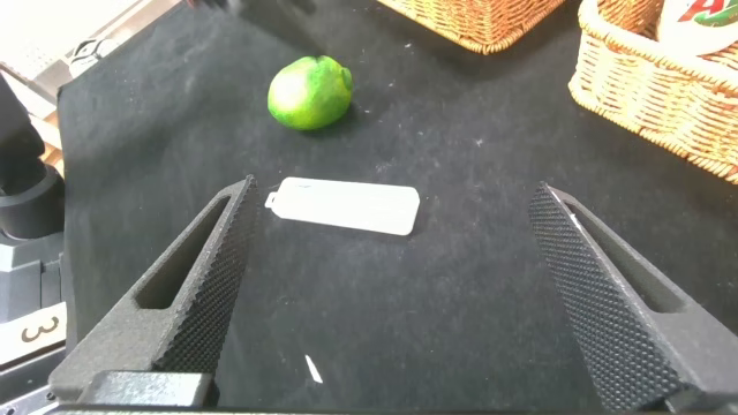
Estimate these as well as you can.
The green fruit near x=308, y=99: how wide?
1. 1.9 centimetres
2. 0.9 centimetres
3. 3.8 centimetres
4. 7.5 centimetres
=> 4. 7.5 centimetres
Estimate how far from the lens the green fruit near x=308, y=99 is.
1. 68.2 centimetres
2. 33.0 centimetres
=> 2. 33.0 centimetres
